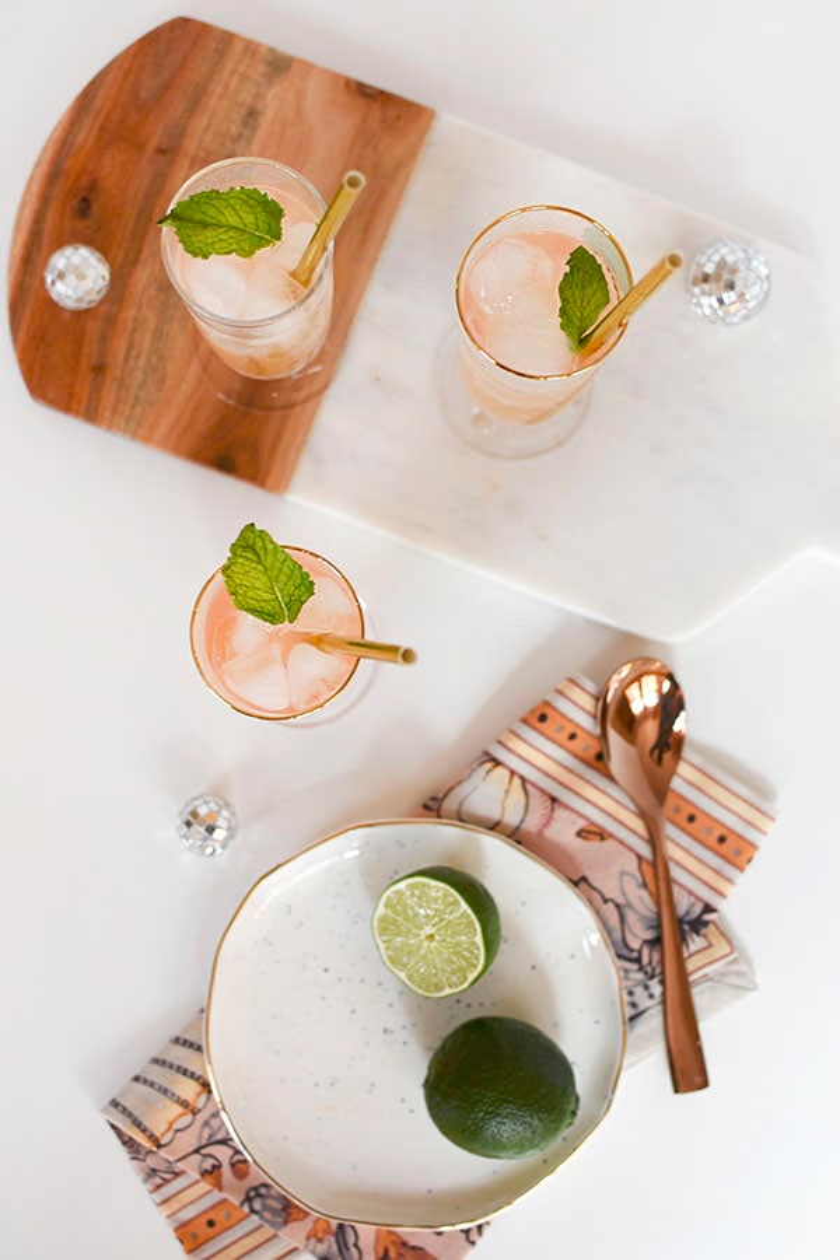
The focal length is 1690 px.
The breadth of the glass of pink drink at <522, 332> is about 5.9 cm.
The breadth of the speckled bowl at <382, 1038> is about 16.9 cm.
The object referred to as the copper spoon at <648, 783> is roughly 17.4 cm long.
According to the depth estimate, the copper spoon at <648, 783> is 68.2 cm from the camera.
